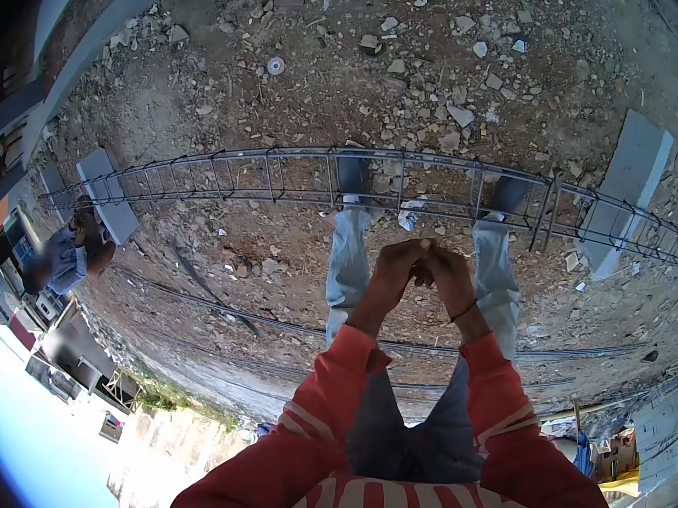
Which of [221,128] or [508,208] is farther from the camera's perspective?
[221,128]

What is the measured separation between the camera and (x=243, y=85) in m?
0.737

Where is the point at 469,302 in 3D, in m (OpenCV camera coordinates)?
(0.199, 0.075, 0.368)

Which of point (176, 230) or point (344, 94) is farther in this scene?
point (176, 230)

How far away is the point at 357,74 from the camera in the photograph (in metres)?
0.641

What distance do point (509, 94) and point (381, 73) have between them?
1.254 ft

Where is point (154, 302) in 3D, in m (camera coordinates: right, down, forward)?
(-2.113, 0.546, 2.455)

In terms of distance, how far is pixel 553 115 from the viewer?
52.8cm

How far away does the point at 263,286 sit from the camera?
149.8cm

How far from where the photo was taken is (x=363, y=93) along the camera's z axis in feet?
2.229

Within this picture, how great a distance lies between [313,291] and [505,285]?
39.69 inches

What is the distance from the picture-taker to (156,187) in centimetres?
115.6

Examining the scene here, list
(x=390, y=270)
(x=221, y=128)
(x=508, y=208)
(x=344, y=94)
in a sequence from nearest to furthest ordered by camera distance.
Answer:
(x=390, y=270)
(x=344, y=94)
(x=508, y=208)
(x=221, y=128)

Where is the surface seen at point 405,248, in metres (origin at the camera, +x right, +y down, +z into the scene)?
(0.107, -0.009, 0.423)

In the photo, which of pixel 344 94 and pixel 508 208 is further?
pixel 508 208

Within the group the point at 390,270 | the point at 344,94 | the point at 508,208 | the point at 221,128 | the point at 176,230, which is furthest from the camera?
the point at 176,230

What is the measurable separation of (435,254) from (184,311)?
2.564 metres

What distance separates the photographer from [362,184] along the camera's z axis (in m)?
0.837

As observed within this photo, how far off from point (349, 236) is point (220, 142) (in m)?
0.646

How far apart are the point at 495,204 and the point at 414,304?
2.082 ft

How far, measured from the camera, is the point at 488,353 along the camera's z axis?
32.1 cm

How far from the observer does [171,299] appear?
220.3 cm

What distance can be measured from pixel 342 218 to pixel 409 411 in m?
2.538
